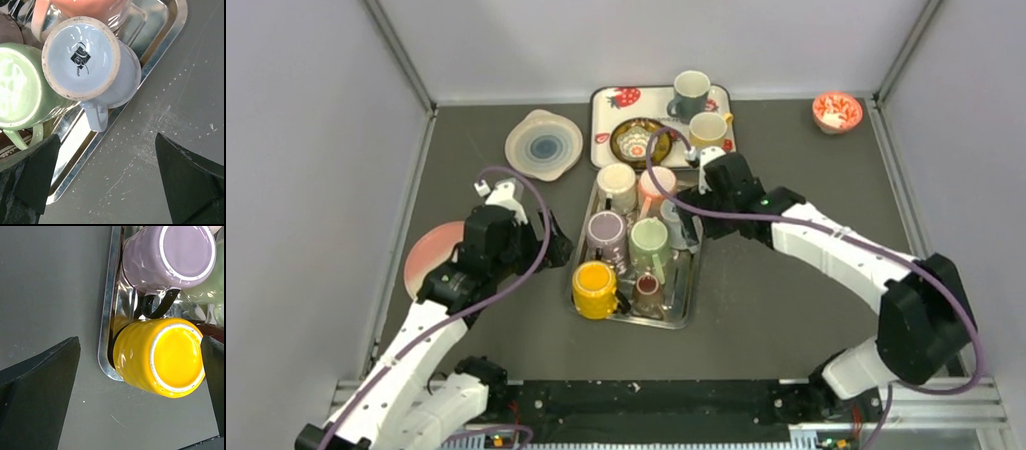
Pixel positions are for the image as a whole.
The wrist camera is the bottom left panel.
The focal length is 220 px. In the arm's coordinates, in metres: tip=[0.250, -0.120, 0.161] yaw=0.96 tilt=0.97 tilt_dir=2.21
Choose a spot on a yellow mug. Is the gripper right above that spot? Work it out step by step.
Yellow mug: pixel (172, 355)
Spot straight below the gripper: (94, 331)
Offset right in the picture ≈ 0.062 m
Offset up in the picture ≈ -0.022 m
Picture right, in the arm's axes = (cos(yaw), sin(yaw)) = (cos(0.96), sin(0.96)) = (0.574, 0.819)
Picture up, in the arm's axes = (-sin(yaw), cos(yaw)) = (-0.819, 0.574)
Move = offset right · picture right + offset up · picture up = 0.062 · (0.574, 0.819) + (-0.022) · (-0.819, 0.574) = (0.054, 0.038) m
New position = tip + move = (0.250, -0.120) + (0.054, 0.038) = (0.304, -0.082) m
Length of the move = √(0.054² + 0.038²) = 0.066 m
Lined up (within 0.02 m)? 0.066 ≥ 0.02, so no
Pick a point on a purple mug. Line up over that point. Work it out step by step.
Purple mug: pixel (178, 250)
Spot straight below the gripper: (94, 331)
Offset right in the picture ≈ 0.068 m
Offset up in the picture ≈ 0.086 m
Picture right, in the arm's axes = (cos(yaw), sin(yaw)) = (cos(0.96), sin(0.96)) = (0.574, 0.819)
Picture up, in the arm's axes = (-sin(yaw), cos(yaw)) = (-0.819, 0.574)
Move = offset right · picture right + offset up · picture up = 0.068 · (0.574, 0.819) + 0.086 · (-0.819, 0.574) = (-0.031, 0.105) m
New position = tip + move = (0.250, -0.120) + (-0.031, 0.105) = (0.219, -0.015) m
Length of the move = √((-0.031)² + 0.105²) = 0.109 m
Lined up before the move (within 0.02 m)? 0.109 ≥ 0.02, so no
